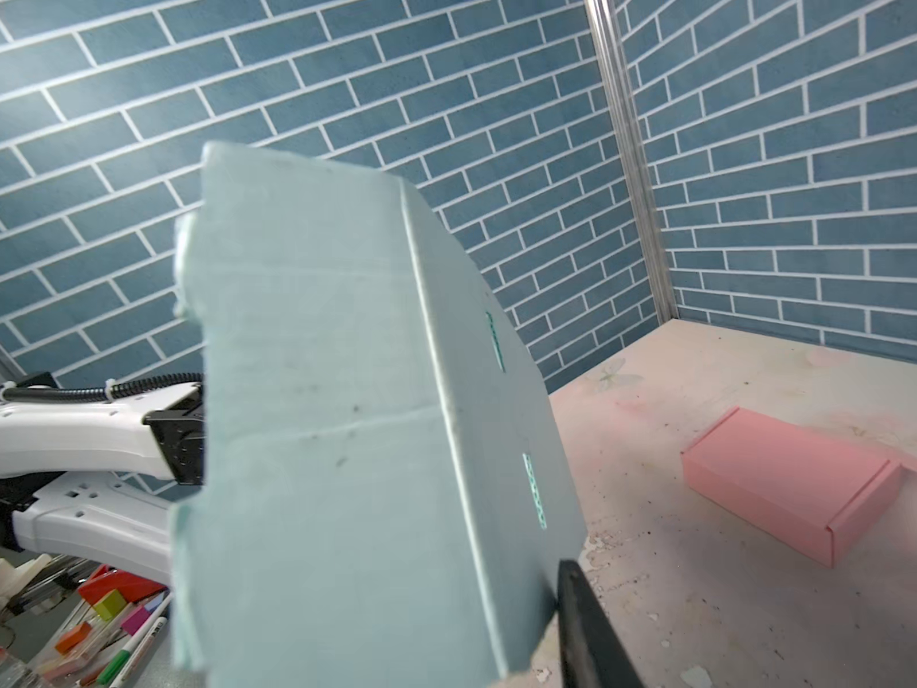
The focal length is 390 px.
Input: The pink box @ <811, 485> — depth? Use a full sentence.
Output: From the lens, the pink box @ <811, 485> is about 35.5 centimetres away.
Input: L/R offset to the pink box @ <811, 485> from the tips? Use a full sentence.
Output: In the left-right direction, the pink box @ <811, 485> is displaced from the claw by 28.0 centimetres to the right.
